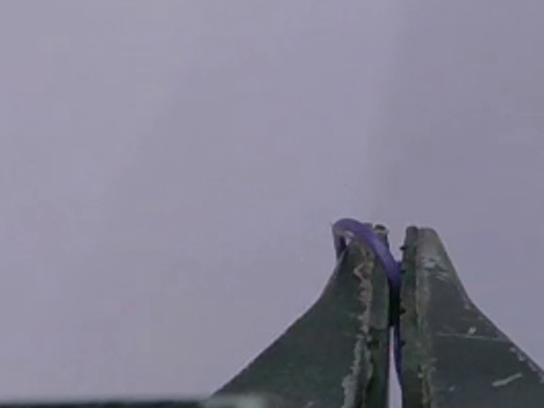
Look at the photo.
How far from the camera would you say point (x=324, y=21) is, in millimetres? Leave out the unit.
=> 726
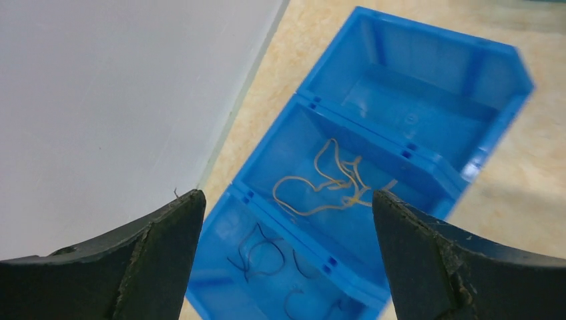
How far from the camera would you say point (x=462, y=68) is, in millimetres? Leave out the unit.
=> 364
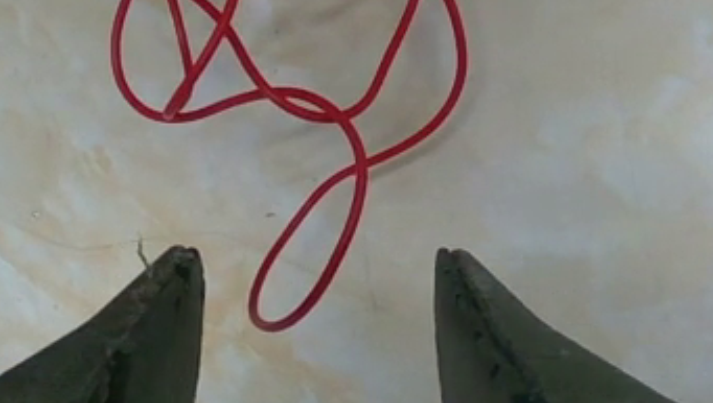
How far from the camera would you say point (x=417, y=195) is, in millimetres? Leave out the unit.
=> 194
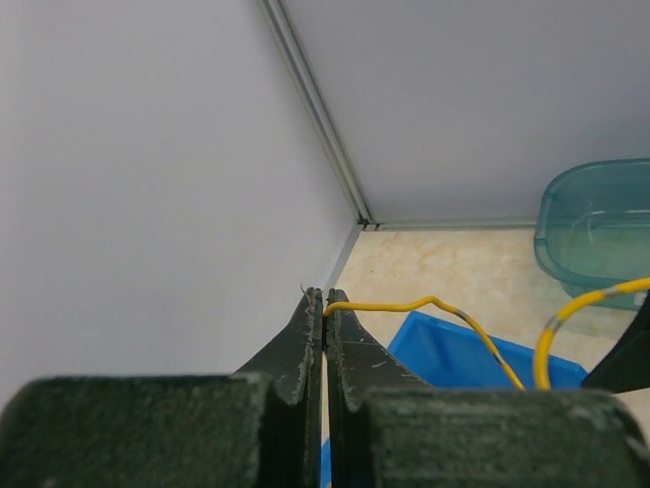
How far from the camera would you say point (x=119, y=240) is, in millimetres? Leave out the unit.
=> 506
